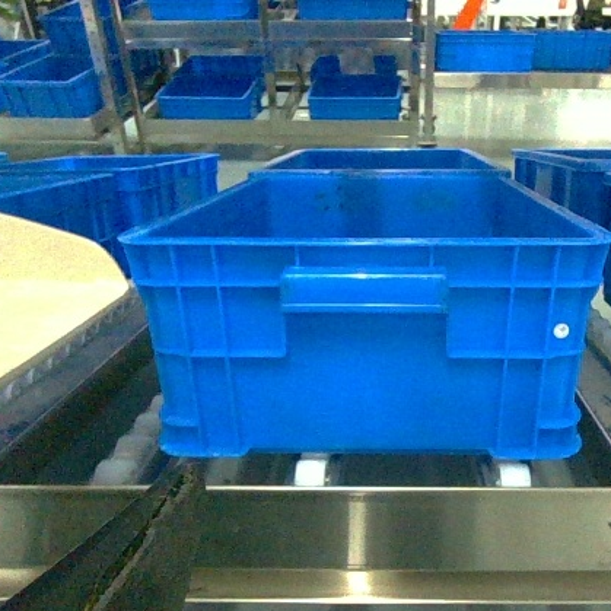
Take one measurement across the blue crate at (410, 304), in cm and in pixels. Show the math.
Actual size ≈ 29.4 cm
Endpoints: (144, 302), (589, 306)
Size in the image = sqrt((589 - 144)^2 + (306 - 302)^2) = 445 px
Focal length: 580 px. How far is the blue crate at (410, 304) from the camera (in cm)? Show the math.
Distance = focal length * actual size / size in the image = 580 * 29.4 / 445 = 38.3 cm
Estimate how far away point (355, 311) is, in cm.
36.6
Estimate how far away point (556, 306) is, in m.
0.381
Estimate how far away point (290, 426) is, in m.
0.424
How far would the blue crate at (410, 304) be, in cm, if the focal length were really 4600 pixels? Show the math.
Distance = focal length * actual size / size in the image = 4600 * 29.4 / 445 = 303.9 cm
